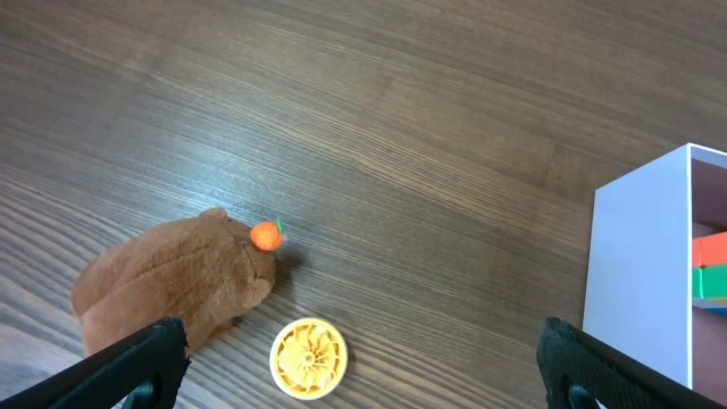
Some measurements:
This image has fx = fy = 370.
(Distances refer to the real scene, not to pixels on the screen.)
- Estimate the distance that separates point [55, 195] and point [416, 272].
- Approximately 29.2 centimeters
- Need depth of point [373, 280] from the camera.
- Approximately 28.7 centimeters
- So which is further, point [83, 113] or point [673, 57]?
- Point [673, 57]
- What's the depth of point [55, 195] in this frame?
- Approximately 28.8 centimeters
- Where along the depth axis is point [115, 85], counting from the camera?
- Approximately 32.3 centimeters
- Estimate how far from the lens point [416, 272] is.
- Approximately 29.2 centimeters
